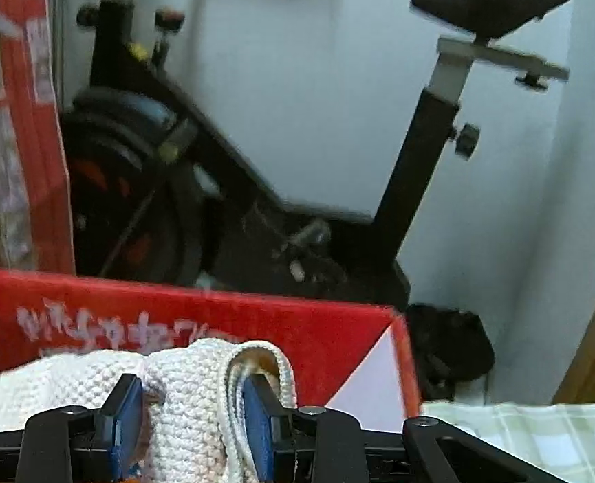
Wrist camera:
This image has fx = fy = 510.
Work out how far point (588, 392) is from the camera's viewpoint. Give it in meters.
0.492 meters from the camera.
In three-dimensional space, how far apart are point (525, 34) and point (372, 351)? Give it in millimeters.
Somewhere around 890 millimeters.
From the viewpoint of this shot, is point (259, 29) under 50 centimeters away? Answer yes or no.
no
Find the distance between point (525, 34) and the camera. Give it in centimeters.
I'd estimate 89.2 centimeters.
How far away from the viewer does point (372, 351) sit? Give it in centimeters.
Depth: 26.2 centimeters.
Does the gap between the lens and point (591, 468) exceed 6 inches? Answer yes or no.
yes
